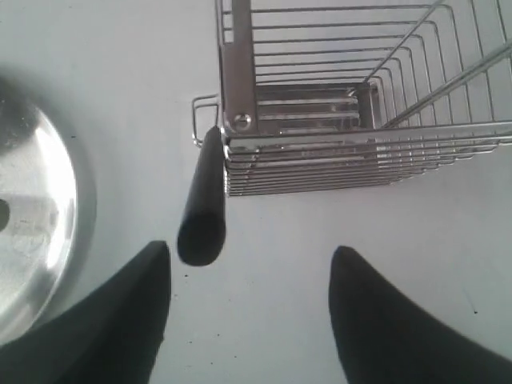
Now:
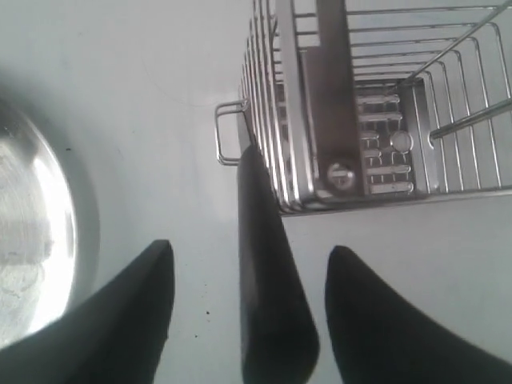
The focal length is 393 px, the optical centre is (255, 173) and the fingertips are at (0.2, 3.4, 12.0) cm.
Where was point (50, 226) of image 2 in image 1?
[55, 199]
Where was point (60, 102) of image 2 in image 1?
[67, 97]
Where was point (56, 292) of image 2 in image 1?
[57, 253]
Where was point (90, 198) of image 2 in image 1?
[89, 177]
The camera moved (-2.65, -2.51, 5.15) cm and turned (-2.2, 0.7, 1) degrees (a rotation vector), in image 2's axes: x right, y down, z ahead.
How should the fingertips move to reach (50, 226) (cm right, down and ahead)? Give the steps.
In image 1: (55, 199)
Lens distortion: small
Without the rotation = (55, 199) rotated by (2.2, -0.7, -1) degrees = (50, 188)
Disparity in y = 188 - 226 = -38 px
Pixels from centre = 188 - 173 = 15 px
Depth = (focal length * move down - pixels from centre * move ahead) / disparity = (393 * (-2.51) - 15 * 5.15) / (-38) = (-986.43 - 77.25) / (-38) = -1063.68 / (-38) = 28.0 cm
Right of the camera ~ -14.5 cm
Down from the camera ~ 3.7 cm
Offset = (right, down, depth) - fingertips = (-14.5, 3.7, 28.0) - (0.2, 3.4, 12.0) = (-14.7, 0.3, 16.0) cm
Between the fingers? no
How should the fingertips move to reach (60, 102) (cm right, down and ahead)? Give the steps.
In image 1: (67, 97)
Lens distortion: small
Without the rotation = (67, 97) rotated by (2.2, -0.7, -1) degrees = (58, 84)
Disparity in y = 84 - 102 = -18 px
Pixels from centre = 84 - 173 = -89 px
Depth = (focal length * move down - pixels from centre * move ahead) / disparity = (393 * (-2.51) - (-89) * 5.15) / (-18) = (-986.43 - (-458.35)) / (-18) = -528.08 / (-18) = 29.3 cm
Right of the camera ~ -14.3 cm
Down from the camera ~ -5.2 cm
Offset = (right, down, depth) - fingertips = (-14.3, -5.2, 29.3) - (0.2, 3.4, 12.0) = (-14.5, -8.6, 17.3) cm
Between the fingers? no
